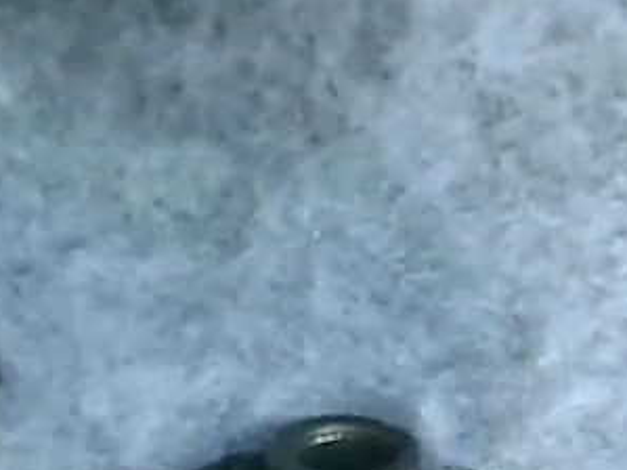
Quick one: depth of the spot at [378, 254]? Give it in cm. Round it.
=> 11
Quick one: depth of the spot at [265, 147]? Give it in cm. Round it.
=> 11
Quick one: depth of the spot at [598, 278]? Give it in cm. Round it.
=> 11
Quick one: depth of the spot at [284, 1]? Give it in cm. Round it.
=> 10
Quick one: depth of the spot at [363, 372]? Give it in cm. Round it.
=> 12
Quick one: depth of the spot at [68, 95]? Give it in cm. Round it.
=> 11
